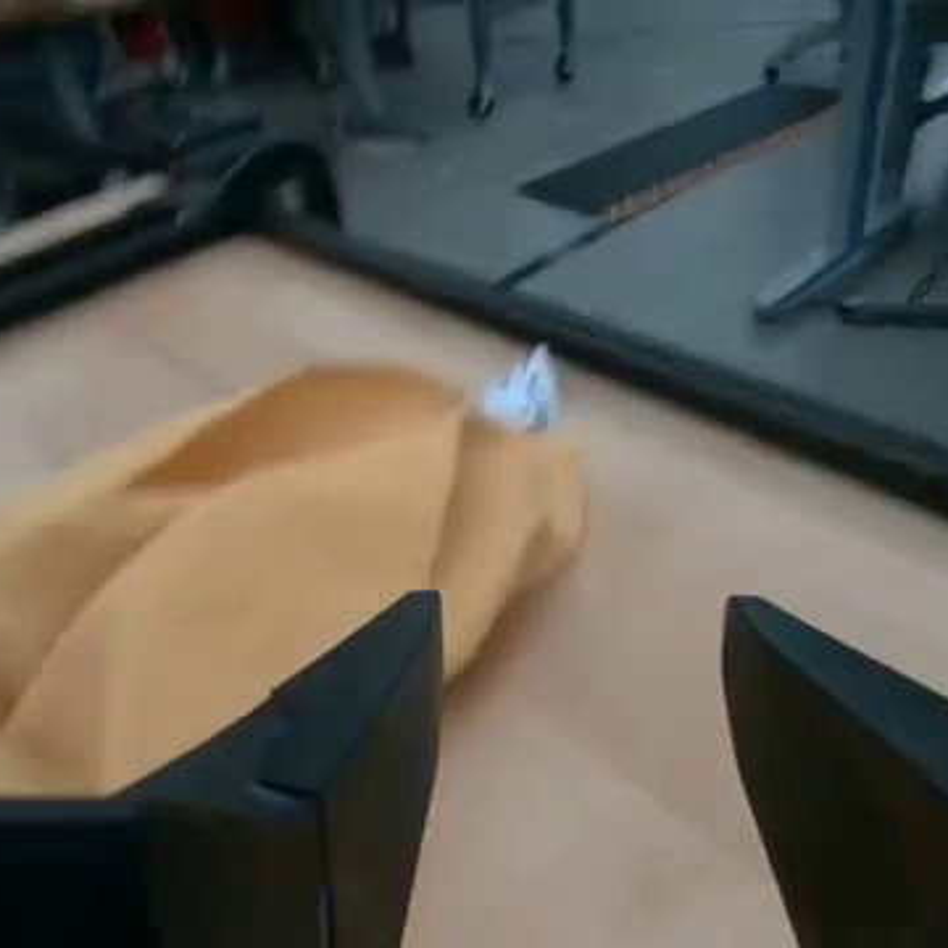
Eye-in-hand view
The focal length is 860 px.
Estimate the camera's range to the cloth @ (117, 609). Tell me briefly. Roughly 9.5 inches.
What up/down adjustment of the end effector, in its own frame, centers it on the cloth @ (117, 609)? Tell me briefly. It's 2.5 inches down.
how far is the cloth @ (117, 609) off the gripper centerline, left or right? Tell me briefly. Just about 4.8 inches to the left.
